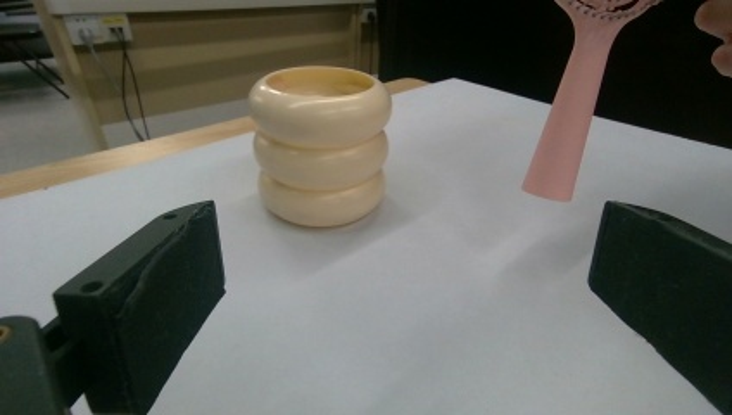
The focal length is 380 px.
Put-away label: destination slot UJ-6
Need depth of the cup @ (320,147) from the camera. No need to be exact.
25 centimeters
What's the camera depth reading for the surface at (429,391)? No need to be exact.
18 centimeters
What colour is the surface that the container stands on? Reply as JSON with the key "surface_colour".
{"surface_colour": "white"}
I want to know how far the brush handle @ (565,121) is from the camera. No need to be exact.
23 centimeters
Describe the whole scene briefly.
A cream ringed container stands on a white tabletop, with two dark gripper jaws reaching in from the left and right. A pink object with a flared handle is at the upper right, near someone's fingertips. Behind the table, a wall outlet with plugged-in cables can be seen.
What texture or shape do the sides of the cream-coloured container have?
Smooth, glossy stacked rings
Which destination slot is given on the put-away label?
UJ-6
